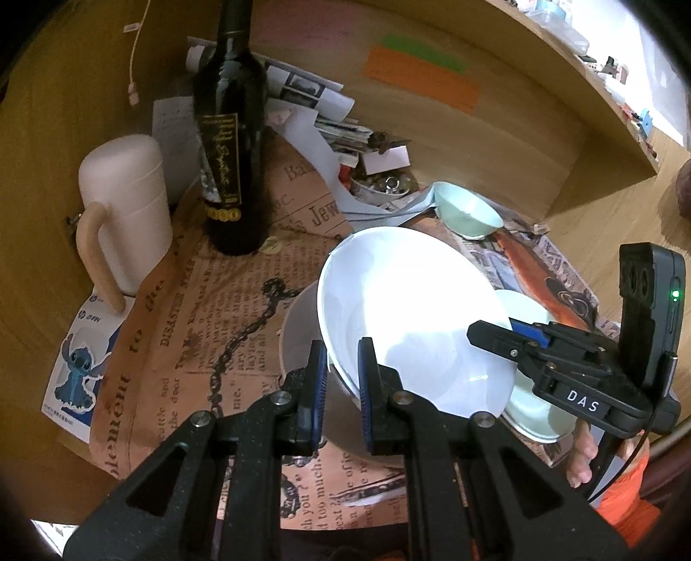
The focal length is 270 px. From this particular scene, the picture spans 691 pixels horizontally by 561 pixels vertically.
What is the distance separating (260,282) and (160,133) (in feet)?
0.69

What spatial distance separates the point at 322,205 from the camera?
316 mm

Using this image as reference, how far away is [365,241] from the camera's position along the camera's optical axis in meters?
0.18

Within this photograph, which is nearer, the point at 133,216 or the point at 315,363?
the point at 315,363

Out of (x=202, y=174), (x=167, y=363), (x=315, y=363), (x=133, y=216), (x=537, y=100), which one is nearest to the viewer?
(x=315, y=363)

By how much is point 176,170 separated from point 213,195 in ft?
0.30

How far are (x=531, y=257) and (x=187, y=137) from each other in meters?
0.64

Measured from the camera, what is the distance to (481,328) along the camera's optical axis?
163 mm

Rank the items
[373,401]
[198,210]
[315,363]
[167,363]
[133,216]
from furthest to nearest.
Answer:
[198,210], [167,363], [133,216], [315,363], [373,401]

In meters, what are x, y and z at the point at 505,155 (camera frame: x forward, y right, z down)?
(0.432, 0.331, -0.254)

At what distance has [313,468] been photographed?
151 mm

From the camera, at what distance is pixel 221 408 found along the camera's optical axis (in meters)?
0.17

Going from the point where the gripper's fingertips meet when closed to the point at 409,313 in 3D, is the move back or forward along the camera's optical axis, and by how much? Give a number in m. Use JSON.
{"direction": "forward", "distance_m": 0.067}

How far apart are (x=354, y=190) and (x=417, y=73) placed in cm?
23.7

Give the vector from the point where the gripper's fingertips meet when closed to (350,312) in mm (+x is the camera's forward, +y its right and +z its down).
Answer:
(44, 3, -12)

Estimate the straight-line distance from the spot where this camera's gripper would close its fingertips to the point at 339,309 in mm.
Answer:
39

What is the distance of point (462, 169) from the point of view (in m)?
0.46

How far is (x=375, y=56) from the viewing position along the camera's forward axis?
1.019ft

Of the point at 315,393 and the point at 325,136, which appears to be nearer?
the point at 315,393

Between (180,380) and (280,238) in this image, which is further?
(280,238)

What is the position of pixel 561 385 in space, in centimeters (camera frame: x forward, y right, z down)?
(9.3, 11.1, 5.5)

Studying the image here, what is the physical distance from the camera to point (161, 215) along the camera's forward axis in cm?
19.3

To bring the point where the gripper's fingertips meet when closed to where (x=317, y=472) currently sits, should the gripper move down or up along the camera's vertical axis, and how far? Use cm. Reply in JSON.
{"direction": "down", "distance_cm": 10.2}

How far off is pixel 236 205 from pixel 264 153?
61mm

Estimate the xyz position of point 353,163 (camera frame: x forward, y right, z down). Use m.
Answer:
(0.349, 0.011, -0.161)

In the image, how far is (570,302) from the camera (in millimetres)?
394

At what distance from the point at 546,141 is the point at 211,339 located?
675mm
